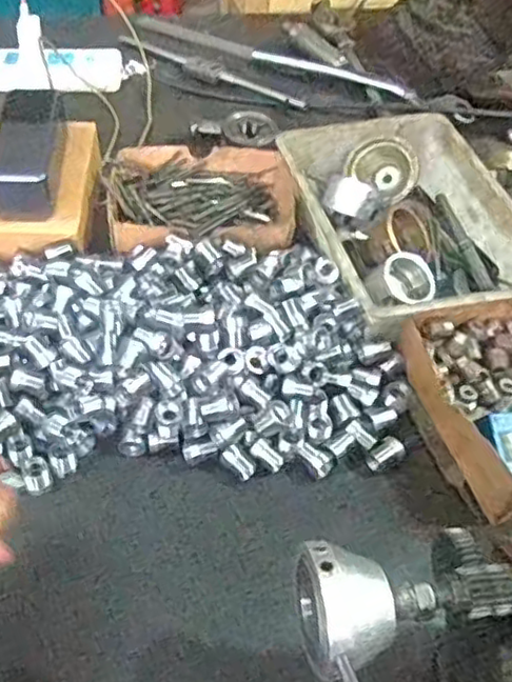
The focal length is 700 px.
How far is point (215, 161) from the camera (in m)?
0.65
